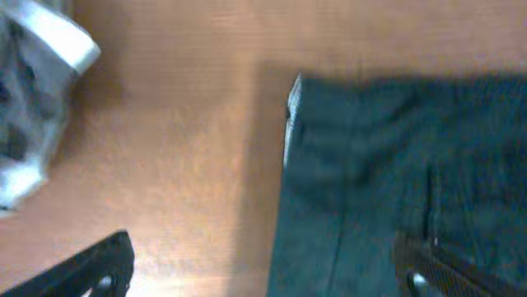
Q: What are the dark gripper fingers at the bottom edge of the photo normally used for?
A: They are used for grasping and holding objects.
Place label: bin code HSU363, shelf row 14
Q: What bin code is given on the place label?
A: The bin code is HSU363.
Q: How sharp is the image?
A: Blurry and out of focus
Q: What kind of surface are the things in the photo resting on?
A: They are resting on a brown surface that looks like wood.
Q: How much left-right adjustment before the fingers are lined up with the spot seen at (395, 166)?
A: 4.0 inches to the right.
